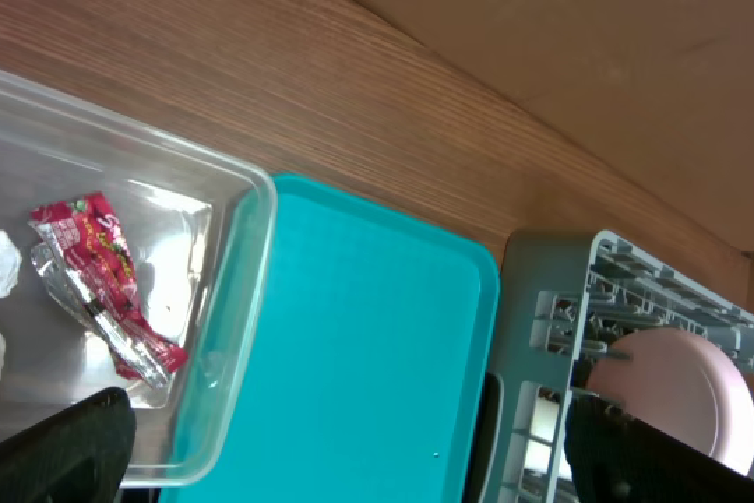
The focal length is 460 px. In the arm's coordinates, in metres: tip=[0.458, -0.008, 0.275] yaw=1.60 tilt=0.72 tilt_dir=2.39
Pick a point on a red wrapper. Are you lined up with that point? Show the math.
Red wrapper: pixel (85, 225)
Going straight down, the gripper lands at: (152, 307)
Error right in the picture ≈ -0.045 m
Error up in the picture ≈ 0.056 m
Picture right, in the arm's axes = (cos(yaw), sin(yaw)) = (cos(1.60), sin(1.60)) = (-0.029, 1.000)
Picture up, in the arm's axes = (-sin(yaw), cos(yaw)) = (-1.000, -0.029)
Move = error right × picture right + error up × picture up = -0.045 × (-0.029, 1.000) + 0.056 × (-1.000, -0.029) = (-0.055, -0.047) m
Goal = tip + move = (0.458, -0.008) + (-0.055, -0.047) = (0.403, -0.055) m
Length of the move = √((-0.055)² + (-0.047)²) = 0.072 m
Lined up (within 0.02 m)? 0.072 ≥ 0.02, so no
